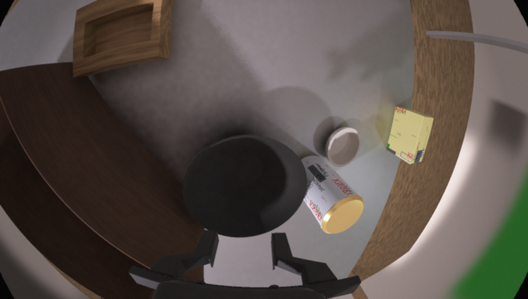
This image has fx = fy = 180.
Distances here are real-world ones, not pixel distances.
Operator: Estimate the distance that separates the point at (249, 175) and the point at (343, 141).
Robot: ~0.17 m
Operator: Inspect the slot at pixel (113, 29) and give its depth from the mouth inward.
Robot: ~0.03 m
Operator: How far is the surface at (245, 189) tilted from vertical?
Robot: ~47°
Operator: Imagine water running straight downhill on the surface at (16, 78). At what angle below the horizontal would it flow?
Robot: ~90°
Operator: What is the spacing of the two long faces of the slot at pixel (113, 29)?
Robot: ~0.05 m
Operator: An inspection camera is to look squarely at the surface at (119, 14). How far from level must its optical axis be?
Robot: ~0°
